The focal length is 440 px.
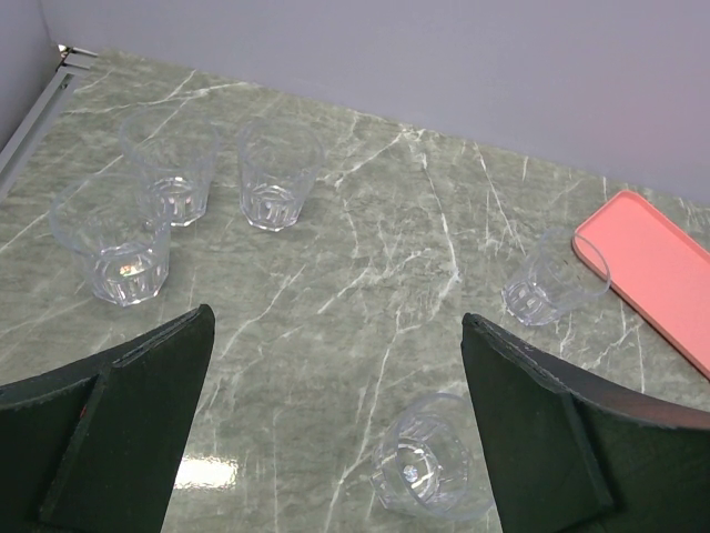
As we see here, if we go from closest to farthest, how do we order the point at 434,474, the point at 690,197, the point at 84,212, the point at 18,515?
the point at 18,515
the point at 434,474
the point at 84,212
the point at 690,197

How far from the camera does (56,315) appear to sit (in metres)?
0.36

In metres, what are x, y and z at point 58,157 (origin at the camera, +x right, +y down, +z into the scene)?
(-0.307, -0.117, 0.447)

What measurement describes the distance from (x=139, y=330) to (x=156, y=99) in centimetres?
31.1

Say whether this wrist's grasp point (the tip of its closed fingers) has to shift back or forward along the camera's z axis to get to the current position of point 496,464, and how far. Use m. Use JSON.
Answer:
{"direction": "back", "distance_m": 0.036}

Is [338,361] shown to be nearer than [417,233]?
Yes

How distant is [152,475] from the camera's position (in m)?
0.11

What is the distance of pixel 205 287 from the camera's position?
41.5cm

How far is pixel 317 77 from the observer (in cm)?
59.4

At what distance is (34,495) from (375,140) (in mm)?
584

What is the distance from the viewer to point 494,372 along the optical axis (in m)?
0.12

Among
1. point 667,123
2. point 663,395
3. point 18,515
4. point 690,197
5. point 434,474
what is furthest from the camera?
point 690,197

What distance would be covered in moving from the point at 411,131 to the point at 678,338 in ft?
1.47

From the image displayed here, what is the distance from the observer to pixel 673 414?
2.59 inches

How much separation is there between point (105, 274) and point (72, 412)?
34.2 cm

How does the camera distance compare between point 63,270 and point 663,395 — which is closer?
point 63,270

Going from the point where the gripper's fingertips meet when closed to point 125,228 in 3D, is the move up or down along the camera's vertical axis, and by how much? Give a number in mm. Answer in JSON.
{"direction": "up", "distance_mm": 57}

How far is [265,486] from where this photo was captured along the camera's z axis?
33.7 centimetres

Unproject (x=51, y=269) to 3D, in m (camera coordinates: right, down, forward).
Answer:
(-0.269, 0.000, 0.382)

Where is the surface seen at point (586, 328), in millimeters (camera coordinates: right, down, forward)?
(283, 71, 523)

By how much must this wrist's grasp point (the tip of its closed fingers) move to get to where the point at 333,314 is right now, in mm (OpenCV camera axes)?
(-14, 28, 287)

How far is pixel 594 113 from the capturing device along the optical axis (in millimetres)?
632

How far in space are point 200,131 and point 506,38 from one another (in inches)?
15.60

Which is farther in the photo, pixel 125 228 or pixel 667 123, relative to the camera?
pixel 667 123

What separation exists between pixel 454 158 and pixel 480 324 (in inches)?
21.47

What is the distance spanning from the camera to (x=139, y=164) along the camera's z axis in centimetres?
46.0

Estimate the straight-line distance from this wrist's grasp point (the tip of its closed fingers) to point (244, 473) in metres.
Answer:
0.25
